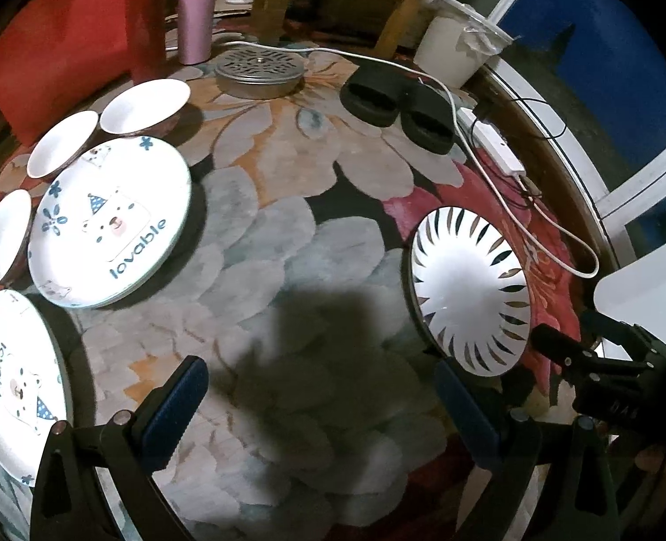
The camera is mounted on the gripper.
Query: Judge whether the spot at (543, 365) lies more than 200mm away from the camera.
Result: yes
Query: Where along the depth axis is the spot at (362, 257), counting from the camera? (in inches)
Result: approximately 10.6in
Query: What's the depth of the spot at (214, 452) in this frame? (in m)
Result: approximately 0.162m
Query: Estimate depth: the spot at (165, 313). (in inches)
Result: approximately 7.6in
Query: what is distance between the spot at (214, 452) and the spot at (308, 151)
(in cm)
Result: approximately 32.6cm
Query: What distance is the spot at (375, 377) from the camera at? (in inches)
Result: approximately 8.9in
